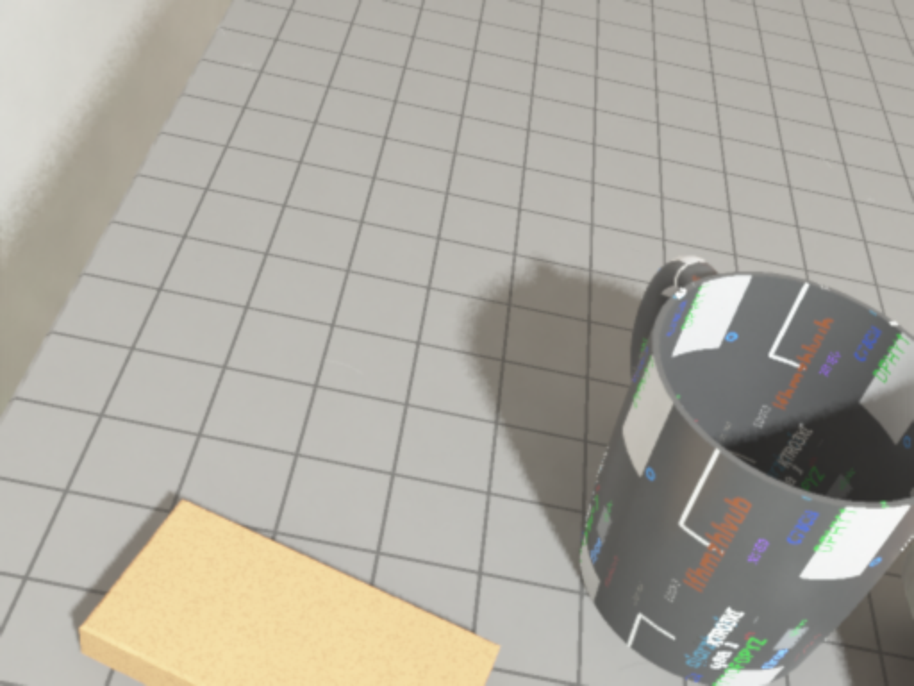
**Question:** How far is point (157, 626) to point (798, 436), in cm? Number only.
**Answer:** 17.7

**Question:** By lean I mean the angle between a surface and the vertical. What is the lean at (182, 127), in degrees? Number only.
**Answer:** 90

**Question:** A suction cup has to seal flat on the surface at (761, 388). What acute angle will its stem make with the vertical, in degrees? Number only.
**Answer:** 88

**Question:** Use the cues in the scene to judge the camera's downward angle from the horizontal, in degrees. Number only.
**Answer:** 42

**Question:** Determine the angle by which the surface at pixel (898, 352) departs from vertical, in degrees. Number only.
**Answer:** 0

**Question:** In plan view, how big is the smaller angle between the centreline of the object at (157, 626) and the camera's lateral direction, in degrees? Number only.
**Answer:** 22

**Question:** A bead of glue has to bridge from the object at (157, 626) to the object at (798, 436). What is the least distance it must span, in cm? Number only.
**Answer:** 3.4

